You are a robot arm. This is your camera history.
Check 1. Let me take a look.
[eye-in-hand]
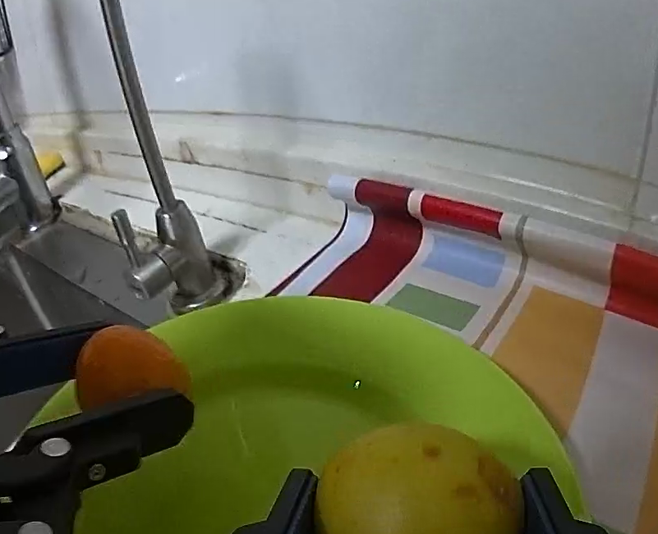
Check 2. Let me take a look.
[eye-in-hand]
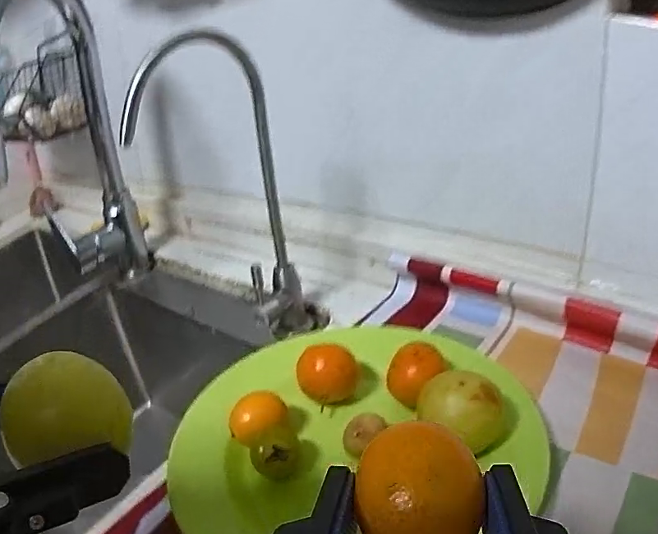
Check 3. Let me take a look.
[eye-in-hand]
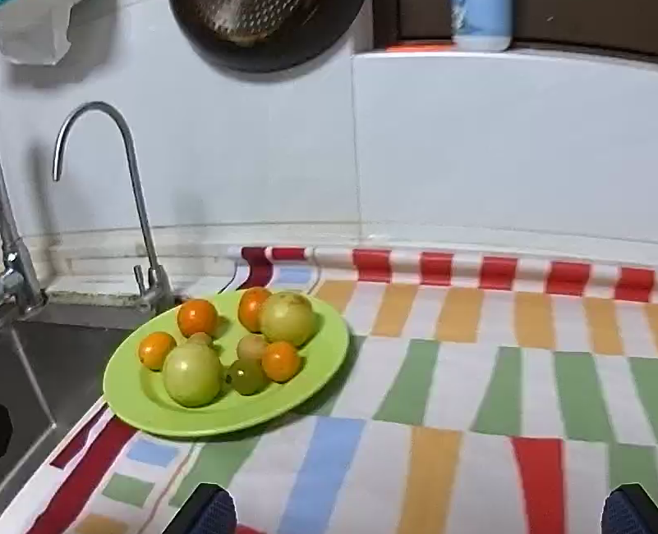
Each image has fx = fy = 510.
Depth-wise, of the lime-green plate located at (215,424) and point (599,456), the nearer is point (599,456).
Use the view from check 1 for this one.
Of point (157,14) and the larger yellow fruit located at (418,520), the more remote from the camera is point (157,14).
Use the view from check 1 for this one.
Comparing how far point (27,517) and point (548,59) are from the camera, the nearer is point (27,517).
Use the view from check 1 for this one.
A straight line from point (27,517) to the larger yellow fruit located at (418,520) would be 8 centimeters long.
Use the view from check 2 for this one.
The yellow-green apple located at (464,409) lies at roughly 25 centimeters from the camera.
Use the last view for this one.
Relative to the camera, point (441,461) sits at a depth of 30 centimeters.
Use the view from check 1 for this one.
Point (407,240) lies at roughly 28 centimeters from the camera.
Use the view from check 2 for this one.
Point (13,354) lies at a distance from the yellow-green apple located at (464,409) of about 51 centimeters.
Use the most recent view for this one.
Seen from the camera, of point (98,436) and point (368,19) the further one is point (368,19).
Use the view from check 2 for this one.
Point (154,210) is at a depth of 68 centimeters.
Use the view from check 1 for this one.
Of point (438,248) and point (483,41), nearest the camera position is point (483,41).
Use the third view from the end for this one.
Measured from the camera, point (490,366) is 18 centimeters away.
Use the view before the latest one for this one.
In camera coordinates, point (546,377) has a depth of 33 centimeters.
